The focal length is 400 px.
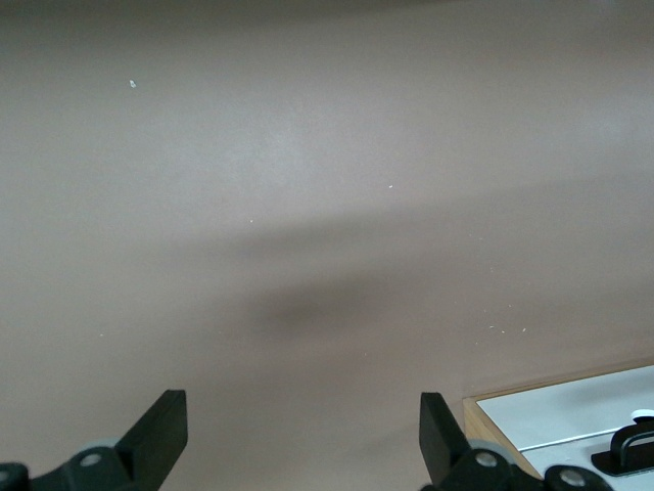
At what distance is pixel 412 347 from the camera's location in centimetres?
50.1

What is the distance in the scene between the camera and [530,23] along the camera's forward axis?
449 millimetres

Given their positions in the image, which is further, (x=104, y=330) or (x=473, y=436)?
(x=473, y=436)

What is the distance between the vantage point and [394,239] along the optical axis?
47.4 centimetres

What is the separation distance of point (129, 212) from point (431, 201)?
1.133ft

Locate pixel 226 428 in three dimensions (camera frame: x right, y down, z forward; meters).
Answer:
(-0.129, 0.222, 0.491)

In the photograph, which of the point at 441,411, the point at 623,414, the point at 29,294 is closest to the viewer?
the point at 441,411

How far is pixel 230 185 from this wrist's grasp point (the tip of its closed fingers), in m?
0.325

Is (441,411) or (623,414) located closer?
(441,411)

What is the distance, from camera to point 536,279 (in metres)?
0.504

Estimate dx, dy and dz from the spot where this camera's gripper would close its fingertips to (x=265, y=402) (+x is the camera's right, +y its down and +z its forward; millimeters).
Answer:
(-71, 127, 327)

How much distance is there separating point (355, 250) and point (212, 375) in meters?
0.230

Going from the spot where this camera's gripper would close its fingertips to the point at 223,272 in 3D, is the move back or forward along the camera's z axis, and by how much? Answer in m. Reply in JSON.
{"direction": "forward", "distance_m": 0.294}

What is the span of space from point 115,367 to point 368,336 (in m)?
0.303

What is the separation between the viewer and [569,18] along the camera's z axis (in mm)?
454

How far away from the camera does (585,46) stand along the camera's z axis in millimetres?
461

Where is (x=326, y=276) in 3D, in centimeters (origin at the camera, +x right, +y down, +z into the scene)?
(-0.4, 3.2, 47.3)

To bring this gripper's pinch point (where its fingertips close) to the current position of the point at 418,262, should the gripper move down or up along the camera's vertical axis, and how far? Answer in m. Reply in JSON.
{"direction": "up", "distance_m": 0.047}

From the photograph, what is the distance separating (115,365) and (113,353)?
0.051ft

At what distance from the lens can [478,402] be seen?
0.515m

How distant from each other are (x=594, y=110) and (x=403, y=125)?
239 mm

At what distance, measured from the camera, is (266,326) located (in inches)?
18.70

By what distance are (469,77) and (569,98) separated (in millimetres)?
129

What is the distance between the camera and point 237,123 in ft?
1.419

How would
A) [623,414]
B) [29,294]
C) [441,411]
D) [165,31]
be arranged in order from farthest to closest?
[623,414] → [29,294] → [165,31] → [441,411]

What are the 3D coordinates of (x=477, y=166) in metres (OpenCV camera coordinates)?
(0.176, -0.100, 0.471)

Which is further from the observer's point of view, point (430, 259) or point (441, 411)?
point (430, 259)
